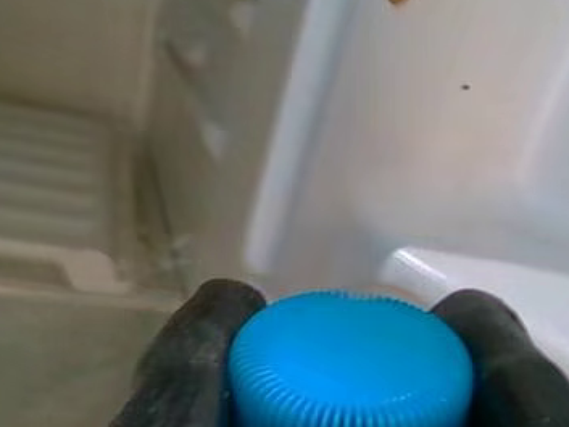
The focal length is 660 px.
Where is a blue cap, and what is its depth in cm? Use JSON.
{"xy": [350, 384], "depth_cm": 7.3}
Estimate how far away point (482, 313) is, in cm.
8.9
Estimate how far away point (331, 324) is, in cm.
8.3
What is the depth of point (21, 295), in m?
0.355
